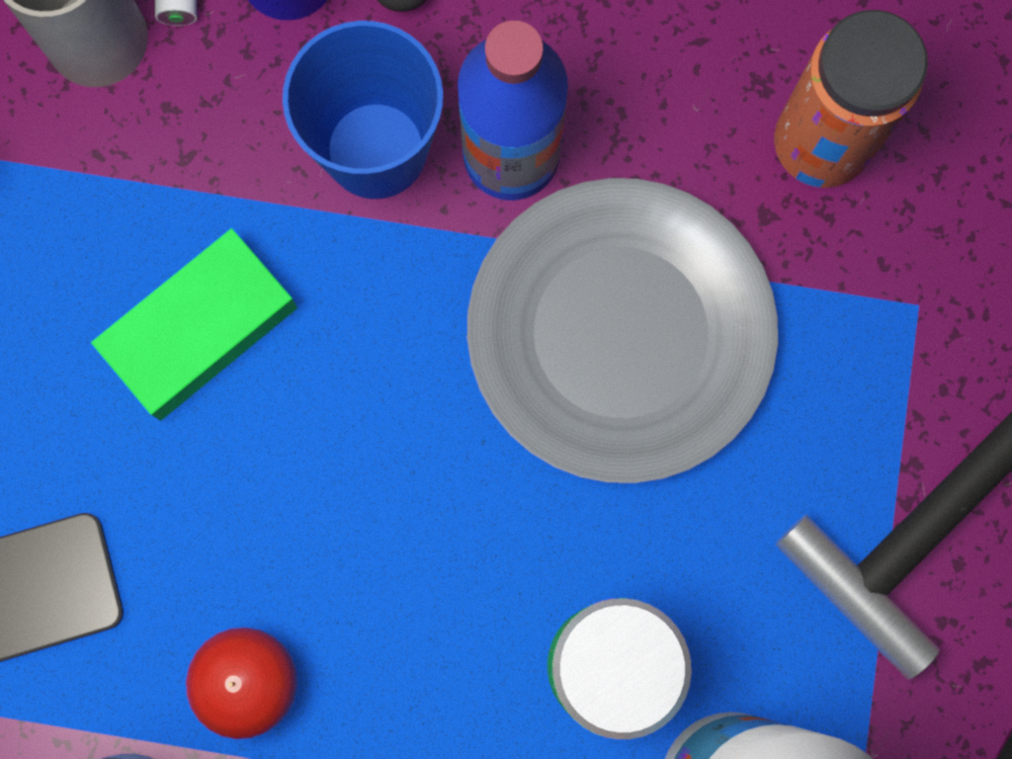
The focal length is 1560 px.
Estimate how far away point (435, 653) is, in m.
0.937
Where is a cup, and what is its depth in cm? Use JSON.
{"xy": [365, 106], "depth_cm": 99.1}
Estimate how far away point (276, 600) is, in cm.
94.2
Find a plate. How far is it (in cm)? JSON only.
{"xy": [622, 330], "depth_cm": 96.7}
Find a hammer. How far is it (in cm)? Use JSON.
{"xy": [899, 553], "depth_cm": 92.3}
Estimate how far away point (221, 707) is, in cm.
87.6
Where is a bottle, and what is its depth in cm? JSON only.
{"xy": [512, 112], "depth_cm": 84.7}
